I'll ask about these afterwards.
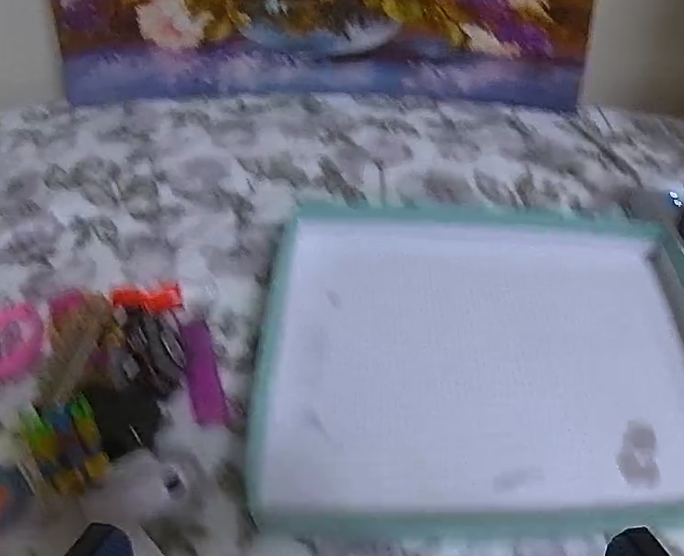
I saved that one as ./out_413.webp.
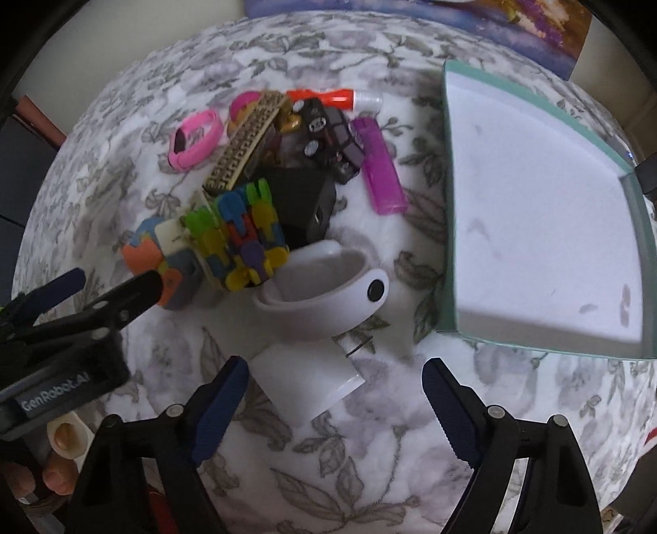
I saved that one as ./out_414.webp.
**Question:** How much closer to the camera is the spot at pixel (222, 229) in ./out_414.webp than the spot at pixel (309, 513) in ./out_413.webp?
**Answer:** 0.182 m

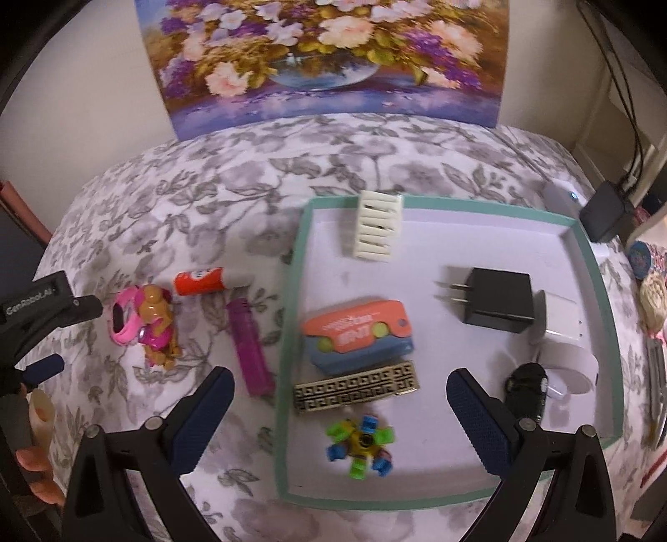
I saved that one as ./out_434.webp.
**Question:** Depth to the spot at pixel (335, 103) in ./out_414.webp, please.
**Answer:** 0.158 m

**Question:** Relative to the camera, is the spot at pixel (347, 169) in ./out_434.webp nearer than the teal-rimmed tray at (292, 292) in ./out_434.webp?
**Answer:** Nope

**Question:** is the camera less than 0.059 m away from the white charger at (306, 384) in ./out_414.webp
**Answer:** Nope

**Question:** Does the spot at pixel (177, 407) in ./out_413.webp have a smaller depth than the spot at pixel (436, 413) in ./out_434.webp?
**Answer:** Nope

